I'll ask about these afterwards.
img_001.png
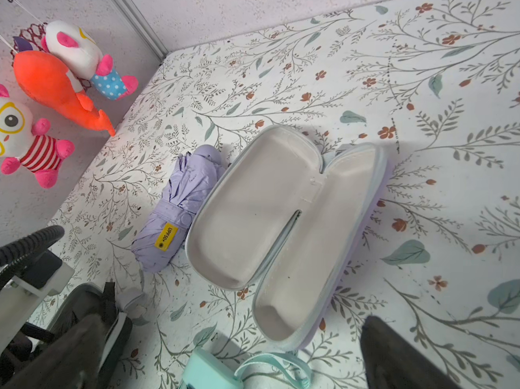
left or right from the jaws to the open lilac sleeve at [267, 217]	right
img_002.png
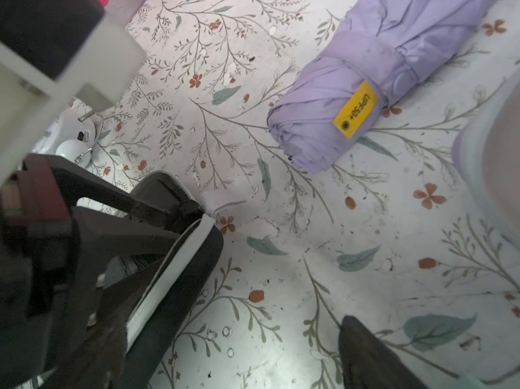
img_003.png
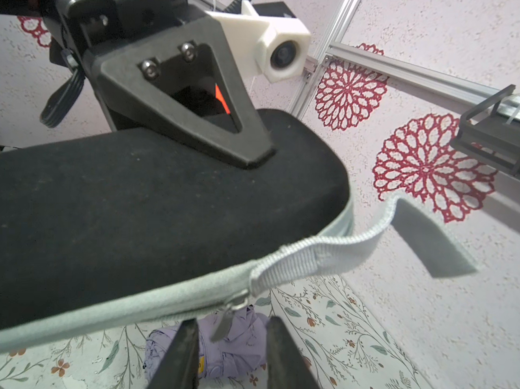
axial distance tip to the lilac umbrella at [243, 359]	0.128 meters
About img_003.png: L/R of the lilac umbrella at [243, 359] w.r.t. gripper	right
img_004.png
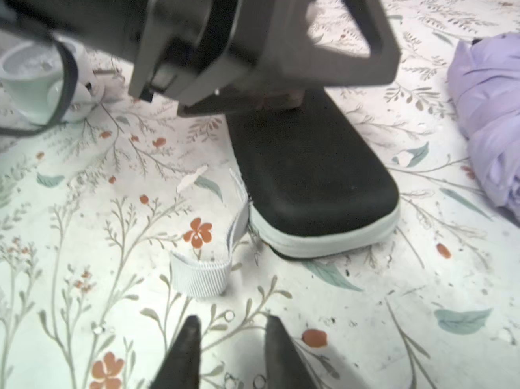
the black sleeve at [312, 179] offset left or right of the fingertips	right: 0.041 meters
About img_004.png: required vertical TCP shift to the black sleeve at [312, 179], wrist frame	up: 0.028 meters
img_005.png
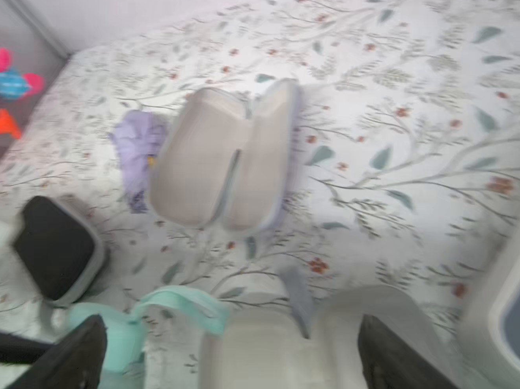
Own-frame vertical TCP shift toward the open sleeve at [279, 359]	down
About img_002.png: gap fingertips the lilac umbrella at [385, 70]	0.155 meters
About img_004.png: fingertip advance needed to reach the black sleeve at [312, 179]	0.062 meters
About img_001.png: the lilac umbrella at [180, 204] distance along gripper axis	0.229 meters
